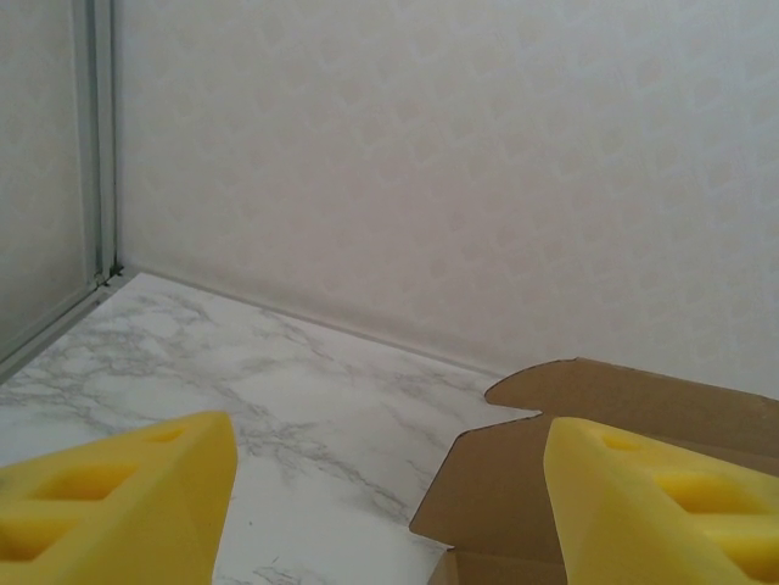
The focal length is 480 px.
gripper translation to the cardboard at x=485, y=506: Right 66mm, down 230mm, forward 153mm.
